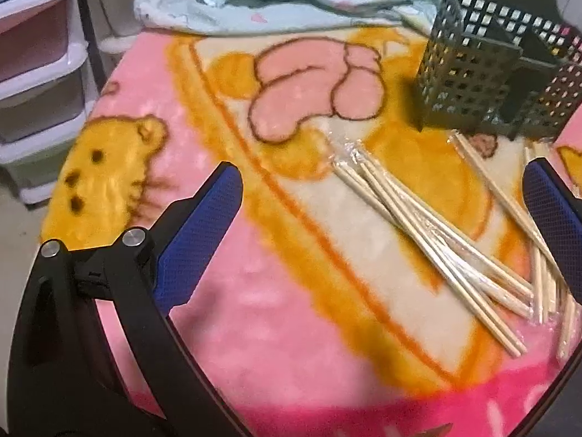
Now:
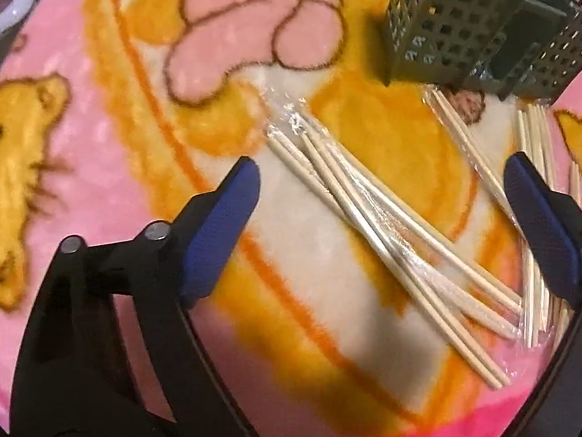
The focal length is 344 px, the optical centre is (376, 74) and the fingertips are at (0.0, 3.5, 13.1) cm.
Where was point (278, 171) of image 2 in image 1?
[342, 189]
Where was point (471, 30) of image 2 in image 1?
[482, 85]
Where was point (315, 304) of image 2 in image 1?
[371, 282]
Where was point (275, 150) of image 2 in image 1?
[339, 176]
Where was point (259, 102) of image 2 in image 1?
[325, 142]
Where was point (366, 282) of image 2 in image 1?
[409, 267]
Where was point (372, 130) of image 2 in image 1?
[410, 161]
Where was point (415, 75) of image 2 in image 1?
[441, 122]
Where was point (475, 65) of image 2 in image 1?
[487, 113]
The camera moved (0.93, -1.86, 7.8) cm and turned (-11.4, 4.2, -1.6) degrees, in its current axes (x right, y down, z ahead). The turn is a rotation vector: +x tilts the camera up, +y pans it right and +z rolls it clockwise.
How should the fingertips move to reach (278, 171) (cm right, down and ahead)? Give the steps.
In image 1: (342, 189)
Lens distortion: small
Without the rotation = (342, 189) rotated by (11.4, -4.2, 1.6) degrees = (316, 116)
Disparity in y = 116 - 171 = -55 px
Pixels from centre = 116 - 74 = 42 px
Depth = (focal length * move down - pixels from centre * move ahead) / disparity = (344 * (-1.86) - 42 * 7.8) / (-55) = (-639.84 - 327.6) / (-55) = -967.44 / (-55) = 17.6 cm
Right of the camera ~ -5.3 cm
Down from the camera ~ 5.3 cm
From the fingertips = (right, down, depth) - fingertips = (-5.3, 5.3, 17.6) - (0.0, 3.5, 13.1) = (-5.3, 1.8, 4.5) cm
Would closing now pinch that exact spot? no
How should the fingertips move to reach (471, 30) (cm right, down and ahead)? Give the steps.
In image 1: (482, 85)
Lens distortion: small
Without the rotation = (482, 85) rotated by (11.4, -4.2, 1.6) degrees = (457, 19)
Disparity in x = 457 - 471 = -14 px
Pixels from centre = 457 - 376 = 81 px
Depth = (focal length * move right - pixels from centre * move ahead) / disparity = (344 * 0.93 - 81 * 7.8) / (-14) = (319.92 - 631.8) / (-14) = -311.88 / (-14) = 22.3 cm
Right of the camera ~ 6.4 cm
Down from the camera ~ -2.9 cm
From the fingertips = (right, down, depth) - fingertips = (6.4, -2.9, 22.3) - (0.0, 3.5, 13.1) = (6.4, -6.4, 9.2) cm
Would closing now pinch that exact spot? no
